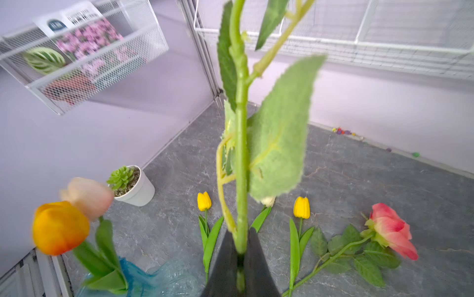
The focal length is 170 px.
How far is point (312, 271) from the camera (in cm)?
32.4
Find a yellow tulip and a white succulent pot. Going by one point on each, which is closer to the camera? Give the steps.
Yellow tulip: pixel (60, 222), depth ≈ 13.3 cm
White succulent pot: pixel (139, 196), depth ≈ 45.2 cm
Comparison: 13.3 < 45.2
Closer to the camera: yellow tulip
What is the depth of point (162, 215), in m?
0.458
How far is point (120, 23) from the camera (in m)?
0.406
